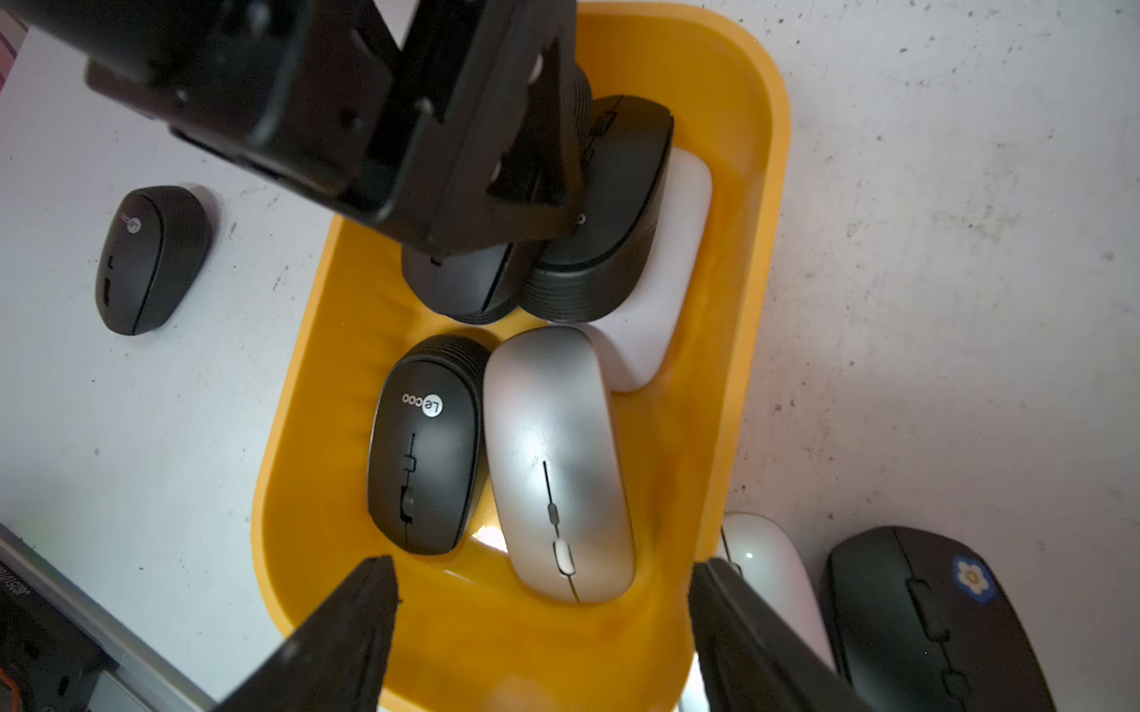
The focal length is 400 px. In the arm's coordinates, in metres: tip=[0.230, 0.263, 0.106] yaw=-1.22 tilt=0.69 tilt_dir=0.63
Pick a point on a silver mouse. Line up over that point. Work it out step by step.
Silver mouse: at (552, 451)
Going straight down, the gripper lands at: (591, 527)
Offset right in the picture ≈ -0.016 m
Offset up in the picture ≈ 0.027 m
Picture right, in the arm's axes = (cos(yaw), sin(yaw)) = (cos(-1.22), sin(-1.22)) = (0.344, -0.939)
Picture up, in the arm's axes = (-sin(yaw), cos(yaw)) = (0.939, 0.344)
Move = offset right * picture right + offset up * picture up = -0.016 * (0.344, -0.939) + 0.027 * (0.939, 0.344) = (0.020, 0.024) m
New position = tip + move = (0.230, 0.263) + (0.020, 0.024) = (0.250, 0.287) m
Distance to move = sqrt(0.020^2 + 0.024^2) = 0.031 m
Lined up already (within 0.02 m)? 0.031 >= 0.02, so no
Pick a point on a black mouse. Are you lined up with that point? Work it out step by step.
Black mouse: at (156, 245)
Going straight down, the gripper lands at: (591, 527)
Offset right in the picture ≈ -0.274 m
Offset up in the picture ≈ 0.140 m
Picture right, in the arm's axes = (cos(yaw), sin(yaw)) = (cos(-1.22), sin(-1.22)) = (0.344, -0.939)
Picture up, in the arm's axes = (-sin(yaw), cos(yaw)) = (0.939, 0.344)
Move = offset right * picture right + offset up * picture up = -0.274 * (0.344, -0.939) + 0.140 * (0.939, 0.344) = (0.037, 0.305) m
New position = tip + move = (0.230, 0.263) + (0.037, 0.305) = (0.267, 0.568) m
Distance to move = sqrt(0.037^2 + 0.305^2) = 0.307 m
Lined up (within 0.02 m)? 0.307 >= 0.02, so no
